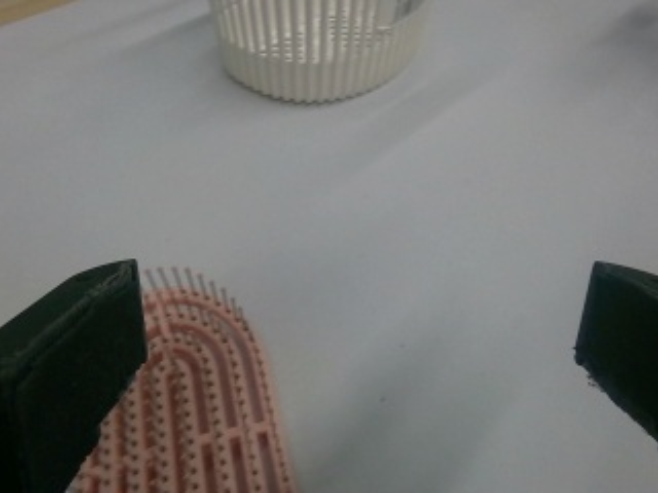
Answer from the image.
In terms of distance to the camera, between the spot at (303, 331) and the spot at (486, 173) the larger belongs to the spot at (486, 173).
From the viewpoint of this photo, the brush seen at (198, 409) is 167 millimeters away.
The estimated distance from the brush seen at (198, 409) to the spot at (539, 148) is 240 millimeters.
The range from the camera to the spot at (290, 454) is 166 millimeters.
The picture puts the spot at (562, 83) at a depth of 317 millimeters.
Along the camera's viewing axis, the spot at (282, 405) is 177 millimeters out.
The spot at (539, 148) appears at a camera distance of 274 millimeters.
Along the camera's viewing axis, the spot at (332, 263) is 218 millimeters out.
